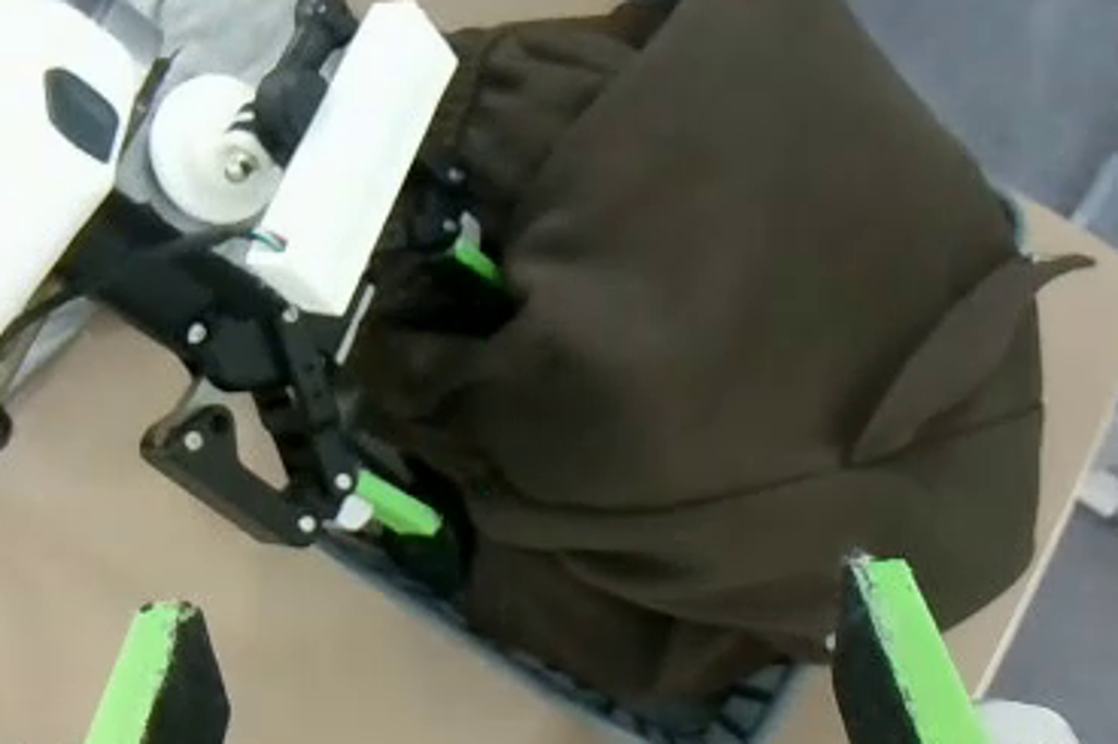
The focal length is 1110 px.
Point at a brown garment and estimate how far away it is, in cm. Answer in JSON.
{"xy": [764, 368], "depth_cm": 36.7}
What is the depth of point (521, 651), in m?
0.46
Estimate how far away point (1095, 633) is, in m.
1.39
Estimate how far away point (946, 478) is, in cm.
39.2
